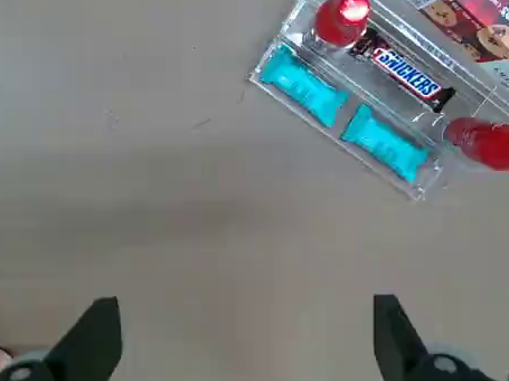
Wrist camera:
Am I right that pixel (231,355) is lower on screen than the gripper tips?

Yes.

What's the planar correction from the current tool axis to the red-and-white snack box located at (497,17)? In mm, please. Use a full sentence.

The sideways and vertical offset from the gripper's axis to the red-and-white snack box located at (497,17) is 212 millimetres to the right and 144 millimetres up.

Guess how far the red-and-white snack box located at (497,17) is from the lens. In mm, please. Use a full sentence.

In camera coordinates, the red-and-white snack box located at (497,17) has a depth of 394 millimetres.

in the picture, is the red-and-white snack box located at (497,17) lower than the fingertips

No.

